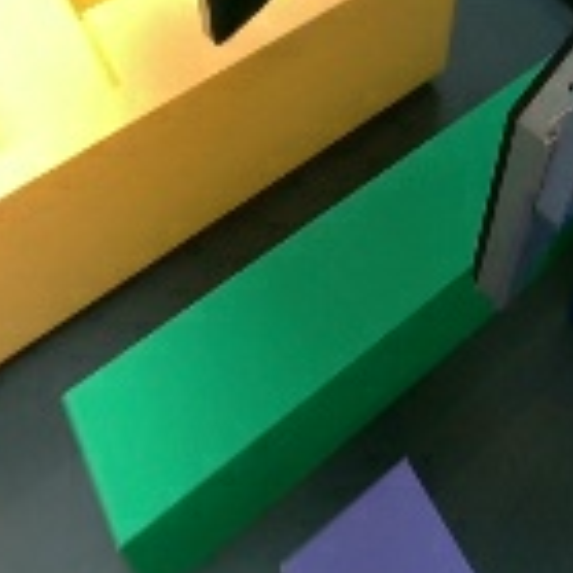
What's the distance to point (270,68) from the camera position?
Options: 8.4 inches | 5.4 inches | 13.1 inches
8.4 inches
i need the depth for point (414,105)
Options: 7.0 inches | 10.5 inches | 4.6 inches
10.5 inches
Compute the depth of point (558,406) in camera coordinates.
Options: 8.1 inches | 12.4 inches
8.1 inches
